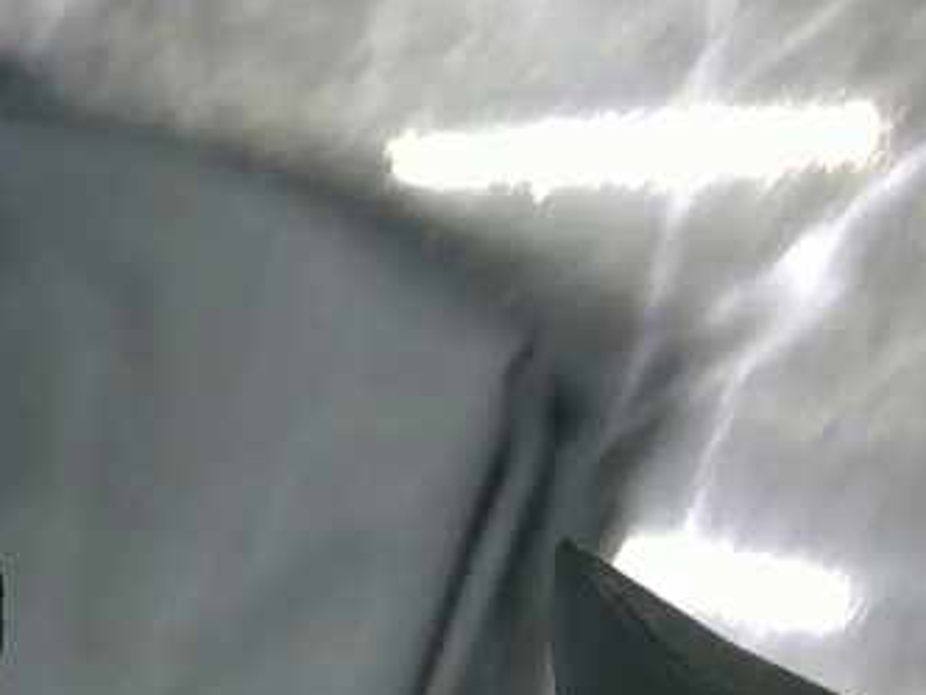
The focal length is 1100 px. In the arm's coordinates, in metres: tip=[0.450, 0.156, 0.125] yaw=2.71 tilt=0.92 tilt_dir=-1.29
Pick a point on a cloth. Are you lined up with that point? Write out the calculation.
Cloth: at (252, 447)
Where the gripper would land if it went straight down: (620, 438)
Offset right in the image ≈ -0.085 m
Offset up in the image ≈ -0.012 m
Image right, in the arm's axes = (cos(yaw), sin(yaw)) = (cos(2.71), sin(2.71)) = (-0.908, 0.418)
Image up, in the arm's axes = (-sin(yaw), cos(yaw)) = (-0.418, -0.908)
Move = offset right * image right + offset up * image up = -0.085 * (-0.908, 0.418) + (-0.012) * (-0.418, -0.908) = (0.082, -0.025) m
Target = tip + move = (0.450, 0.156) + (0.082, -0.025) = (0.532, 0.131) m
Length of the move = sqrt(0.082^2 + (-0.025)^2) = 0.086 m
Lined up (within 0.02 m)? 0.086 >= 0.02, so no
